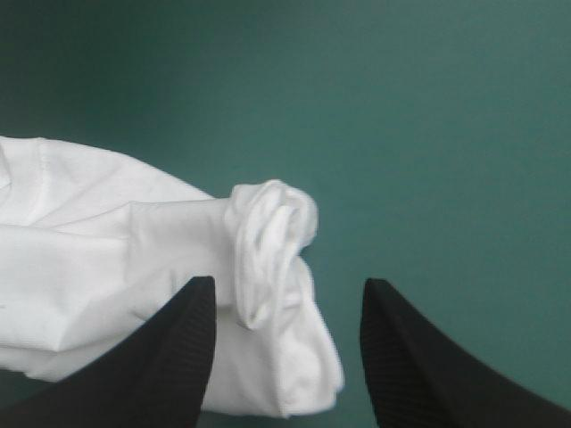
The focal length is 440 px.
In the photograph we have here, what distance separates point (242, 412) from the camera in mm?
251

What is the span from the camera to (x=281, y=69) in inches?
12.77

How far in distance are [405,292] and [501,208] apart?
91 mm

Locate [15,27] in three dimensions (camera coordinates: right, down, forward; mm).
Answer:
(-197, -122, 325)

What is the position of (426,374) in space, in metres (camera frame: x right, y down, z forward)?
(0.024, 0.031, 0.075)

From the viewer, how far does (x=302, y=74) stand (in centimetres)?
32.4

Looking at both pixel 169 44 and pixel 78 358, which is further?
pixel 169 44

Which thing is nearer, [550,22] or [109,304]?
[109,304]

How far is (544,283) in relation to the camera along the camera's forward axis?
295 millimetres

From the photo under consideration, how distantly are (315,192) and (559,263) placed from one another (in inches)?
6.71

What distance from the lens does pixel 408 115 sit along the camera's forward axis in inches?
12.58

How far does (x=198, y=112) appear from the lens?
313 mm

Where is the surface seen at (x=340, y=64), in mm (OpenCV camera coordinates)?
(41, -96, 328)

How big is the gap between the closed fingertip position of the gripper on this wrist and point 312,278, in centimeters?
16.8

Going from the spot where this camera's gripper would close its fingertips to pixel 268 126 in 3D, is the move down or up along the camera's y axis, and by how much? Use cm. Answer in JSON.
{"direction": "up", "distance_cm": 8.0}

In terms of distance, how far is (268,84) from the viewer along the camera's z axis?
0.321 metres

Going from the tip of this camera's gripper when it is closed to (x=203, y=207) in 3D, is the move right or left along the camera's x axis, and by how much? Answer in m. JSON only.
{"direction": "left", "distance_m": 0.052}

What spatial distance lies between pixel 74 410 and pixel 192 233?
0.217 m

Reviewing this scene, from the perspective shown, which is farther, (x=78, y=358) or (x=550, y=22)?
(x=550, y=22)

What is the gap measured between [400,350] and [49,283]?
24.3 centimetres

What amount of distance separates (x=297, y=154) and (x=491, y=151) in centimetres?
13.8

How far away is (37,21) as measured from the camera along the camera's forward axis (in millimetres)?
327

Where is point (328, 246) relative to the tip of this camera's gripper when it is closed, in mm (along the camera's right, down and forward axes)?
(28, 3, 171)

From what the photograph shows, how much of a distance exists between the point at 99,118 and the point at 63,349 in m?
0.151

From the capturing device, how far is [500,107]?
12.76 inches
